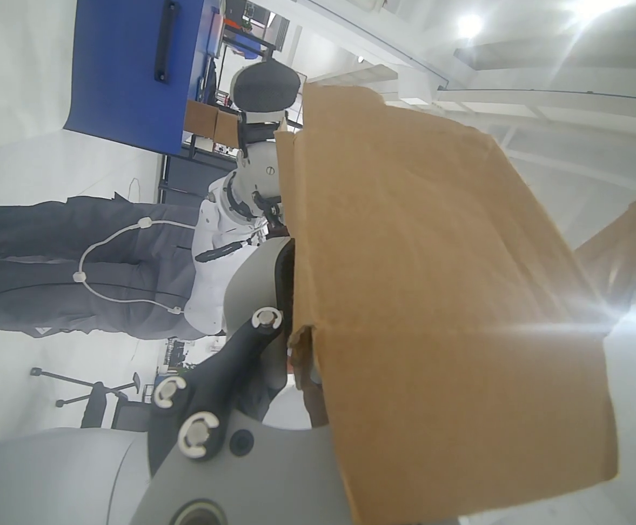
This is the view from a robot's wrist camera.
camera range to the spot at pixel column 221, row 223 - 0.374 metres.
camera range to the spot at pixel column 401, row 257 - 0.083 metres.
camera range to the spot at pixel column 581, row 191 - 3.563 metres.
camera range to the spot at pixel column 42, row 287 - 0.532 metres.
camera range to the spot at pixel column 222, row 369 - 0.071 metres.
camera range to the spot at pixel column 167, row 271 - 0.713 metres.
